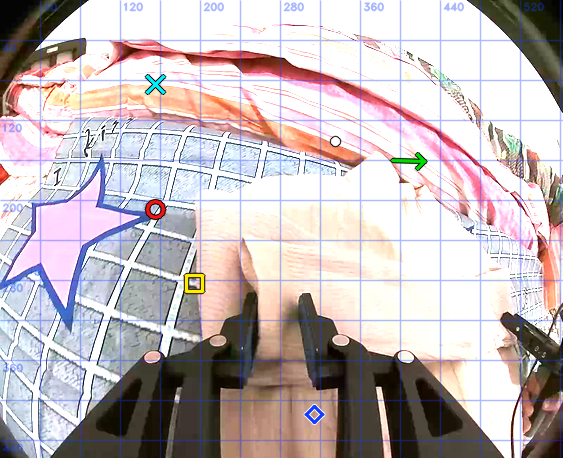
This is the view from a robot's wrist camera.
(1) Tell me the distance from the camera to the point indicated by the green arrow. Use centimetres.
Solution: 22.2
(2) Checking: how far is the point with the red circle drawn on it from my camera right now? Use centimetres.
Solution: 17.5
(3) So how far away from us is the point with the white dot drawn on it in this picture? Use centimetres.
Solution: 22.5
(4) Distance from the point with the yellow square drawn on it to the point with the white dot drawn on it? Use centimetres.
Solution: 20.9
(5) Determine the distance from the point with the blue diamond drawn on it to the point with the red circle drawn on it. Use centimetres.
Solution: 19.9
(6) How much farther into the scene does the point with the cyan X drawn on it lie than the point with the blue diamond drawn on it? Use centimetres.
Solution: 10.6
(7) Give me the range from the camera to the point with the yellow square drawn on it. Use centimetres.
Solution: 13.8
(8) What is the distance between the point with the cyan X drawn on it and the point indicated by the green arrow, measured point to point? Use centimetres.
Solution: 36.8
